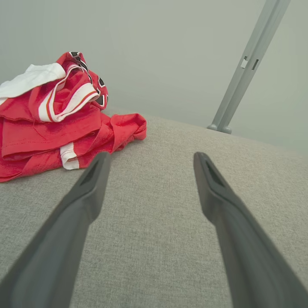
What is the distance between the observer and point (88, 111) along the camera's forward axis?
297 millimetres

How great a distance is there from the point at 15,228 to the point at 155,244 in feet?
0.423

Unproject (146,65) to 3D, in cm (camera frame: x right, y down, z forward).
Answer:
(-2.2, -26.2, 60.6)

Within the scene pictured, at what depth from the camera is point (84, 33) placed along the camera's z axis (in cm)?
55.8

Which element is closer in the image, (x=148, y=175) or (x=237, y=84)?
(x=148, y=175)

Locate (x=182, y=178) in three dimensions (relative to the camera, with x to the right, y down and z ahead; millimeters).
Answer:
(39, 33, 286)

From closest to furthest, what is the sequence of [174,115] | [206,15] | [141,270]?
[141,270] → [206,15] → [174,115]

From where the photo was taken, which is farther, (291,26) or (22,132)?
(291,26)

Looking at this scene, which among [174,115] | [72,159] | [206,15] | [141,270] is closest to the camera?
[141,270]

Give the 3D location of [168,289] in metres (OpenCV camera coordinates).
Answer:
(0.012, 0.114, 0.178)

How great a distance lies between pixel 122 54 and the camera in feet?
1.934

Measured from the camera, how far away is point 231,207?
3.12 inches

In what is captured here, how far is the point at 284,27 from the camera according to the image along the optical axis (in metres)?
0.560

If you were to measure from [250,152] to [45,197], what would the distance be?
345 mm

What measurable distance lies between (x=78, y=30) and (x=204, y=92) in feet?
1.333

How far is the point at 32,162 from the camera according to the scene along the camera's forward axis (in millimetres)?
223

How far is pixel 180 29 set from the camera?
0.553 meters

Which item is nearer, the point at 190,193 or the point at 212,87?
the point at 190,193

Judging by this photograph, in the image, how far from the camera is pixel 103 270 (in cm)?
17.6

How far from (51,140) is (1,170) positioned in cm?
6.1

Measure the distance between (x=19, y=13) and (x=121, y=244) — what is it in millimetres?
662

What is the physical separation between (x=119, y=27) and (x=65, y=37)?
15.7cm

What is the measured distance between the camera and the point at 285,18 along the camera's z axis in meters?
0.547
